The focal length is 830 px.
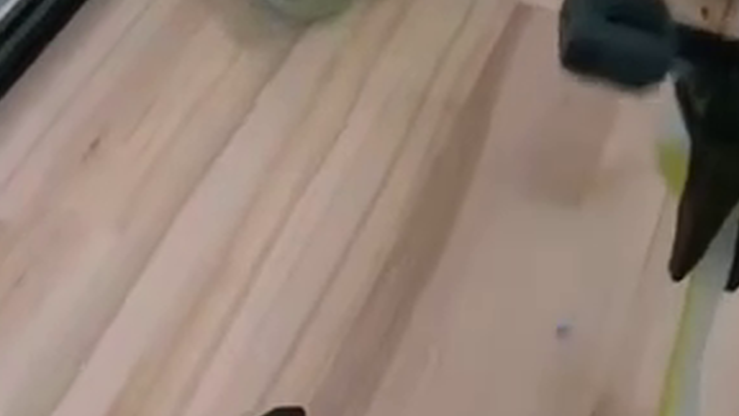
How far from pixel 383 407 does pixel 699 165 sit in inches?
8.28

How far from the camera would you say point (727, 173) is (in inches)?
11.24

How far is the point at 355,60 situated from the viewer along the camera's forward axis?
552 mm

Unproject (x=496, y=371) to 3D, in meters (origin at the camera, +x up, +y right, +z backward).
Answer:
(-0.088, 0.069, -0.439)

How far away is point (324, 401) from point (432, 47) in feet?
0.834

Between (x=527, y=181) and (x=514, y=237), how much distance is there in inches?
1.66

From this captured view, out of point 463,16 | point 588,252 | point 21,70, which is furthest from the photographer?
point 463,16

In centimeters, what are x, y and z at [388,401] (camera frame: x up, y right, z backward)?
(-10.1, 1.1, -42.7)

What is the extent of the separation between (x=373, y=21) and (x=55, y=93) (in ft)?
0.663

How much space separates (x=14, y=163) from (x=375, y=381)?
0.242m

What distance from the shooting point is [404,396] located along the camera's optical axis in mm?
429

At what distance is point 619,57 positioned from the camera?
0.865 feet

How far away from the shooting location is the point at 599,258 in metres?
0.480

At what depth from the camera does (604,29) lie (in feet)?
0.864

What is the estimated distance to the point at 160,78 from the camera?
536 mm

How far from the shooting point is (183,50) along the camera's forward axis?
1.799ft

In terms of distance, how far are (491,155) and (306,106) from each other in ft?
0.386

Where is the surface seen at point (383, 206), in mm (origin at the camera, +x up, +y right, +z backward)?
(0, 10, -493)

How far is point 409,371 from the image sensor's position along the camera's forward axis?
437 millimetres

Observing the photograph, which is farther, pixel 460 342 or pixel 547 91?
pixel 547 91

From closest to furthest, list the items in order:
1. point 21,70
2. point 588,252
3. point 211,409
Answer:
point 211,409, point 588,252, point 21,70

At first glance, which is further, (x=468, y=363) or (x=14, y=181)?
(x=14, y=181)

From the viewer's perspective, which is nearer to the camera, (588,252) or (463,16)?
(588,252)
